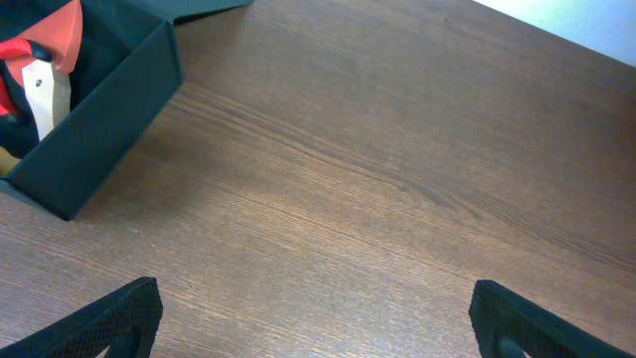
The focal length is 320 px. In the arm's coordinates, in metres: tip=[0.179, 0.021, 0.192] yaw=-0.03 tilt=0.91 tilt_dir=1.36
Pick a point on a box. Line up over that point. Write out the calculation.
Box: at (126, 78)
Spot straight below the gripper: (261, 323)
Error right in the picture ≈ -0.131 m
Error up in the picture ≈ 0.181 m
Picture right, in the arm's axes = (cos(yaw), sin(yaw)) = (cos(-0.03), sin(-0.03)) = (1.000, -0.030)
Picture up, in the arm's axes = (-sin(yaw), cos(yaw)) = (0.030, 1.000)
Move = error right × picture right + error up × picture up = -0.131 × (1.000, -0.030) + 0.181 × (0.030, 1.000) = (-0.126, 0.185) m
Target = tip + move = (0.179, 0.021) + (-0.126, 0.185) = (0.053, 0.206) m
Length of the move = √((-0.126)² + 0.185²) = 0.224 m
Lined up already (within 0.02 m)? 0.224 ≥ 0.02, so no
